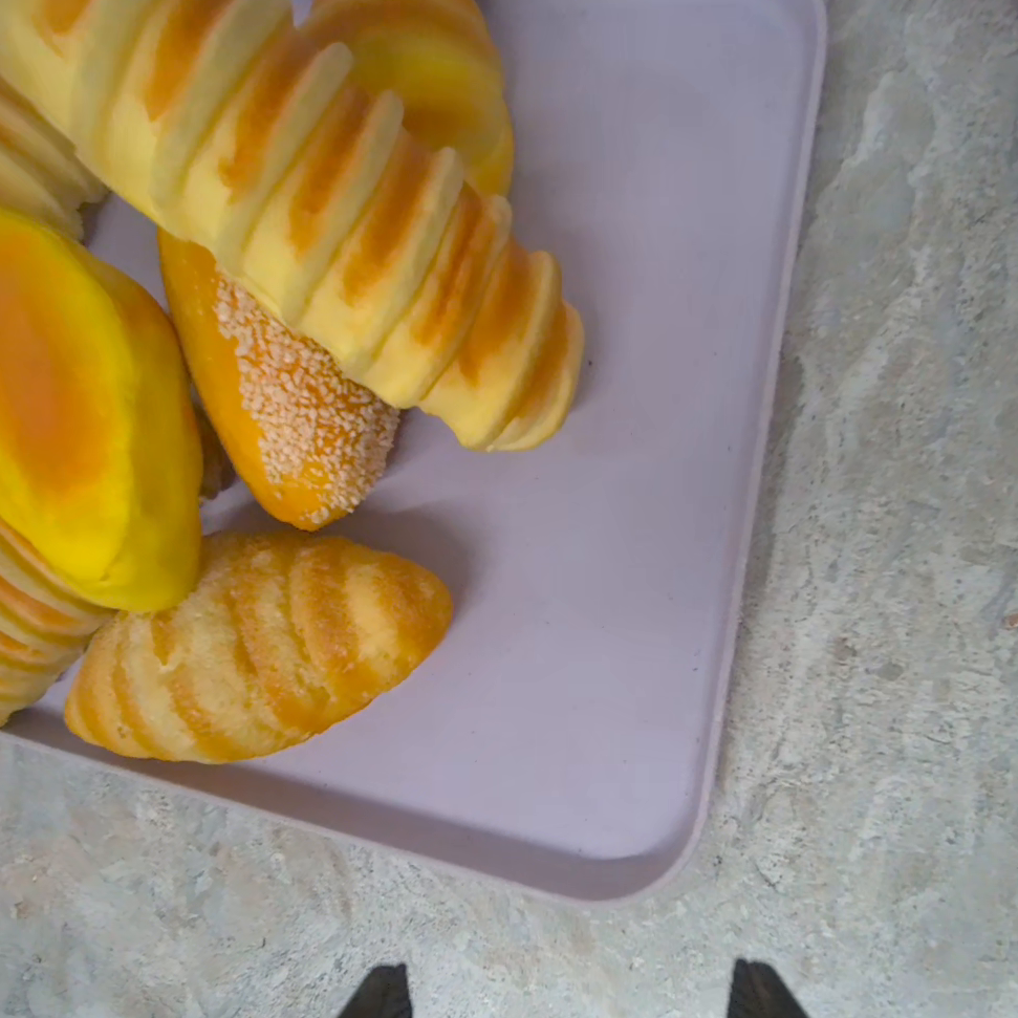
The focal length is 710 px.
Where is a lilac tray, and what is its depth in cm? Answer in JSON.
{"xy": [528, 766], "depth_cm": 22.0}
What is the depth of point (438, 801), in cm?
22.7
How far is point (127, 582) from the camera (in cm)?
18.1
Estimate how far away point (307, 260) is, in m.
0.159
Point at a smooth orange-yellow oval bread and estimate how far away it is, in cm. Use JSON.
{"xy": [60, 351], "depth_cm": 18.5}
